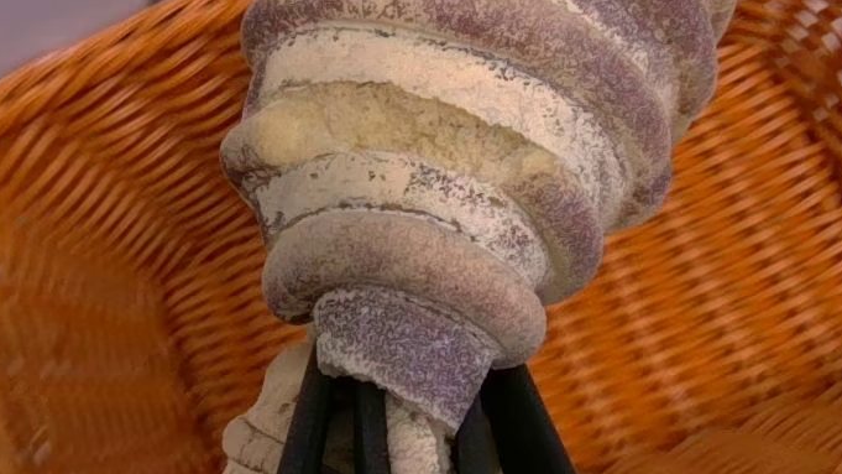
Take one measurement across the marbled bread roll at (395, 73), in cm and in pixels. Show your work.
True size ≈ 6.1 cm
Edge pixels: (252, 6), (661, 199)
Apparent size = √((661 - 252)² + (199 - 6)²) = 452 px
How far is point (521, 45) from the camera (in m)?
0.091
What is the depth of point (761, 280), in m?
0.255
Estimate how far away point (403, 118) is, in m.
0.095
